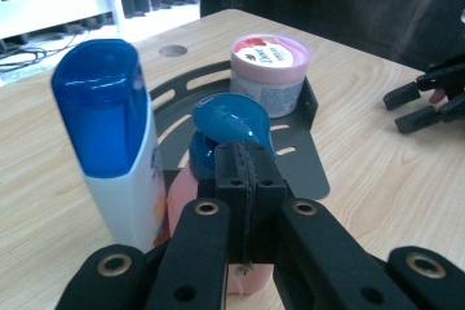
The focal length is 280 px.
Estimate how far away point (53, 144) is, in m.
0.319
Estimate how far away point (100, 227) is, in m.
0.244
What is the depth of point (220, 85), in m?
0.404
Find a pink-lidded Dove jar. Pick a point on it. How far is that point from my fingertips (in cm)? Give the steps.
Where the fingertips would meet: at (237, 173), depth ≈ 11.4 cm
Pink-lidded Dove jar: at (269, 56), depth ≈ 32.7 cm
Ahead = object depth - fingertip depth = 32.7 - 11.4 = 21.3 cm
Right of the fingertips ≈ 5.6 cm
Down from the fingertips ≈ -12.3 cm
Straight-line distance = sqrt(ahead^2 + right^2 + down^2) = sqrt(21.3^2 + 5.6^2 + (-12.3)^2) = 25.2 cm
